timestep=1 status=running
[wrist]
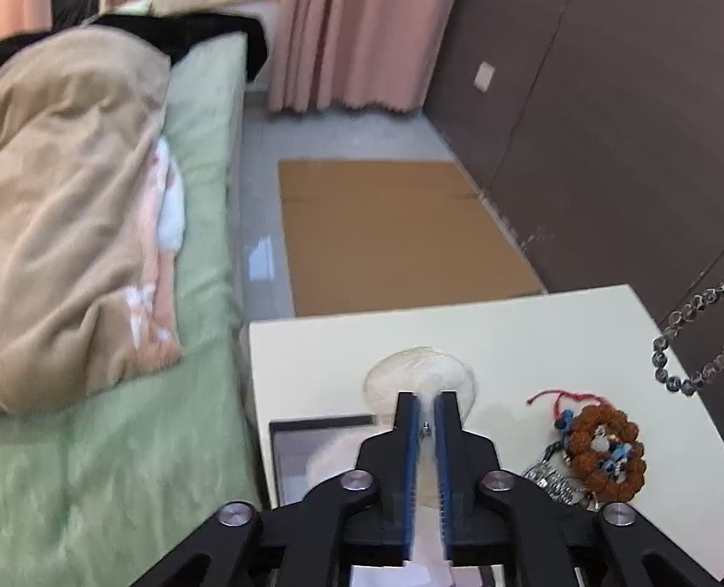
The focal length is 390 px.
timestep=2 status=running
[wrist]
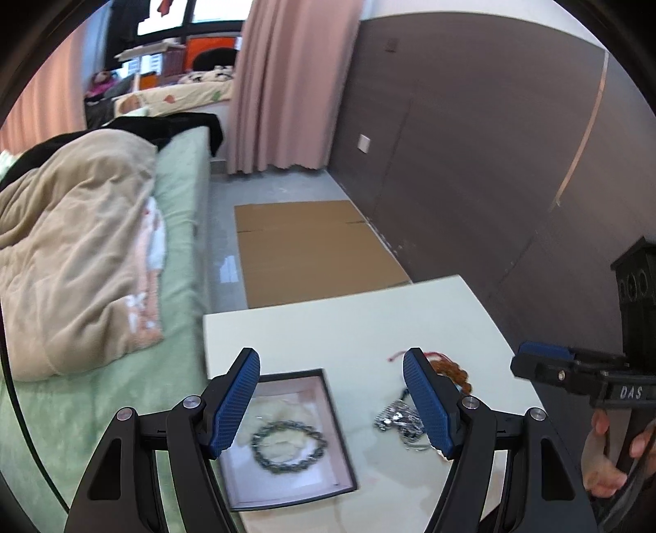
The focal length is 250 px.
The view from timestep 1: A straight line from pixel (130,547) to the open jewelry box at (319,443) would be 159 mm long.
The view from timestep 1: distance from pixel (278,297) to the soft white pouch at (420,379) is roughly 818 mm
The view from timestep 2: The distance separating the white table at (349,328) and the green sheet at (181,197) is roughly 474 mm.
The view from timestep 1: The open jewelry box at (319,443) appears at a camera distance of 221 mm.
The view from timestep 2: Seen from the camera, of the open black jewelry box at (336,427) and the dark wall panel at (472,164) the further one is the dark wall panel.
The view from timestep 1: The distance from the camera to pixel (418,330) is 336 mm.
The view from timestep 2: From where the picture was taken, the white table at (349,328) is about 326 mm away.
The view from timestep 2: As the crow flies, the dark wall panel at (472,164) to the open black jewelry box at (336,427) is 863 mm.
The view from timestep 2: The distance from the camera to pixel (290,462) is 196 mm.
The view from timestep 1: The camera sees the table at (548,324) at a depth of 359 mm.
